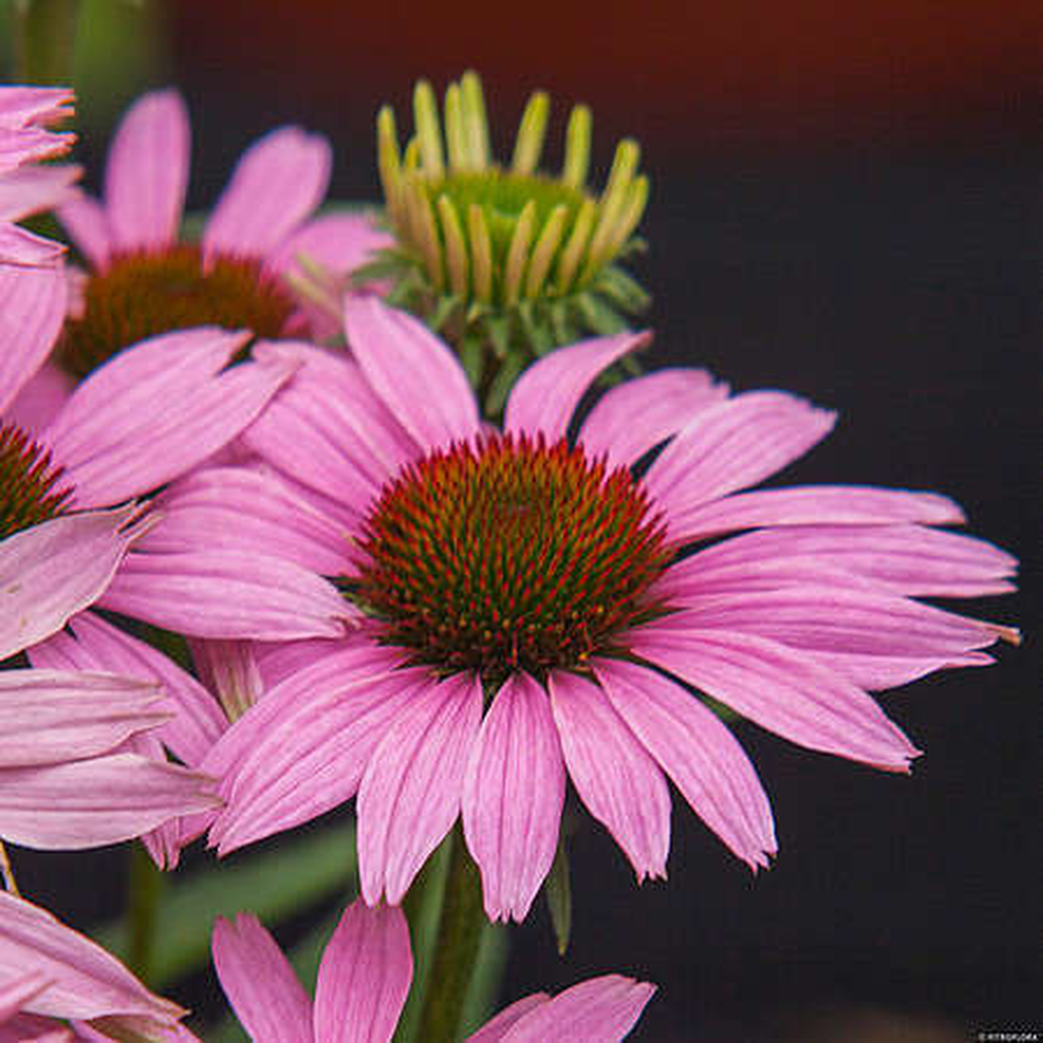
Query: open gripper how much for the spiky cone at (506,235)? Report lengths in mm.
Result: 37 millimeters
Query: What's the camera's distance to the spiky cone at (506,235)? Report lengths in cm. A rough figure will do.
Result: 30 centimeters
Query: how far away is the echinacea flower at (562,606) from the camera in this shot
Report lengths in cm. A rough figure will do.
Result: 27 centimeters
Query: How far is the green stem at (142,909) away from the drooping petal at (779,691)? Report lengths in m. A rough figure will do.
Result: 0.11 meters
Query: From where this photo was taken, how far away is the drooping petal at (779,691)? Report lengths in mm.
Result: 244 millimeters
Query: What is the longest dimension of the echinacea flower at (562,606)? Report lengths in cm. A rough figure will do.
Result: 10 centimeters
